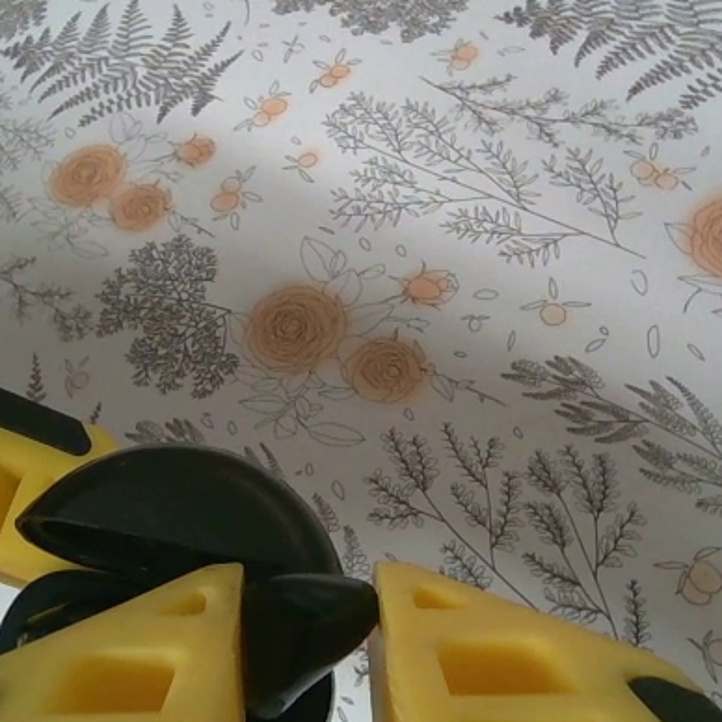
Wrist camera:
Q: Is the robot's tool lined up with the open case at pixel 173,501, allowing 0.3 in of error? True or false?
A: False
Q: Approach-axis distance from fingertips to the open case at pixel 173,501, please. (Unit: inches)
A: 0.4
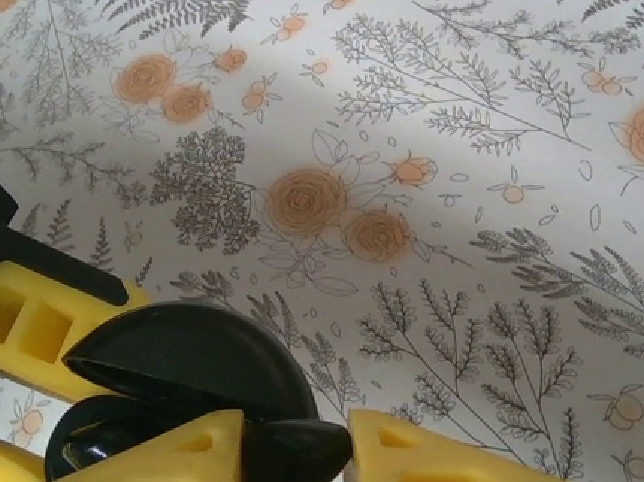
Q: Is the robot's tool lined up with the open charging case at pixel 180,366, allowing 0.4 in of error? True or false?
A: False
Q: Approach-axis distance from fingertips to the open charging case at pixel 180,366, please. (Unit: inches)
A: 0.3
